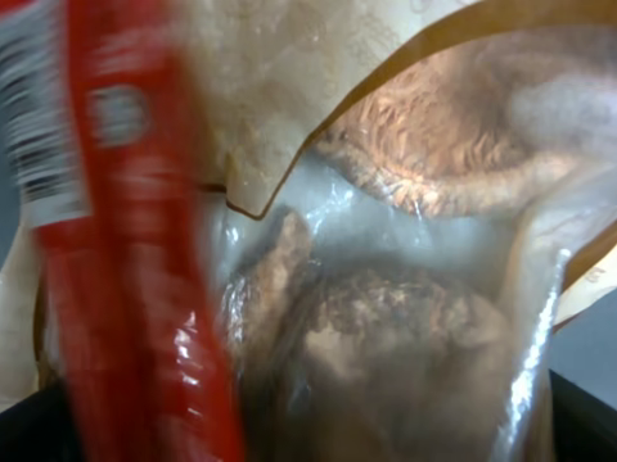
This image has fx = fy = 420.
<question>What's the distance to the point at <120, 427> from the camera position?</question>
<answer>The point at <120, 427> sits about 2.6 in away.</answer>
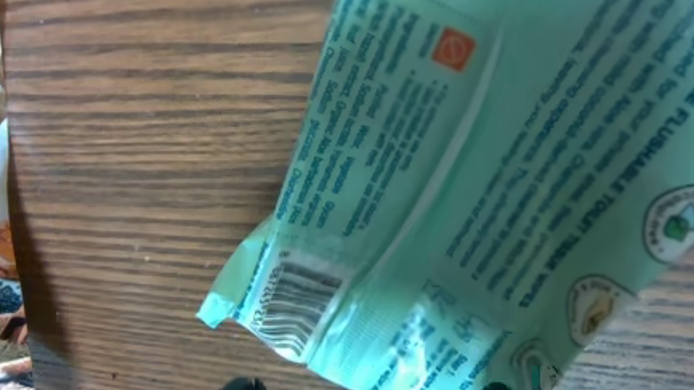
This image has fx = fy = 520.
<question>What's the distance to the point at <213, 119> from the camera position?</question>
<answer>The point at <213, 119> sits about 4.9 in away.</answer>
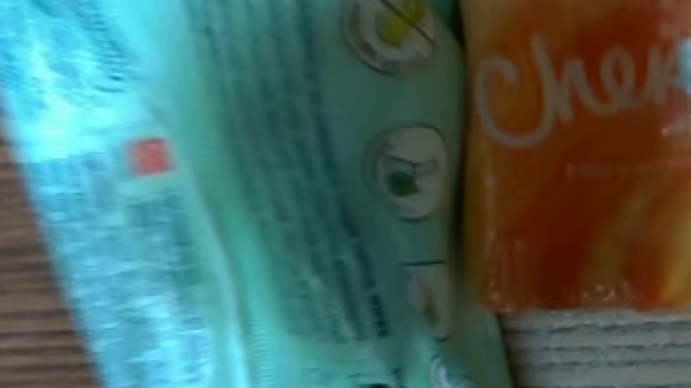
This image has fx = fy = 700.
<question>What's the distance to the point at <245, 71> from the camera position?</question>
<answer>The point at <245, 71> sits about 4.0 in away.</answer>
